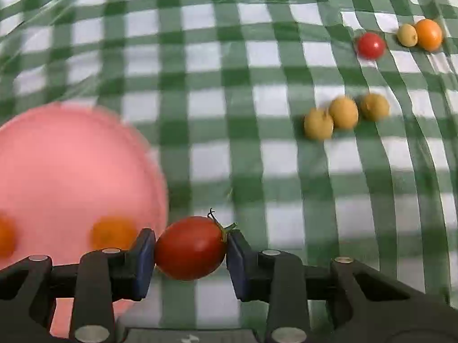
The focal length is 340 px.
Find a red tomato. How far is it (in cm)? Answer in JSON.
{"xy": [190, 250], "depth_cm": 12.9}
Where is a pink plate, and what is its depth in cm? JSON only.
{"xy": [62, 167], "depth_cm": 28.0}
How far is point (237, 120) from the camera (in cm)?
29.7
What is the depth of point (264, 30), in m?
0.33
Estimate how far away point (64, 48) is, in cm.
33.7
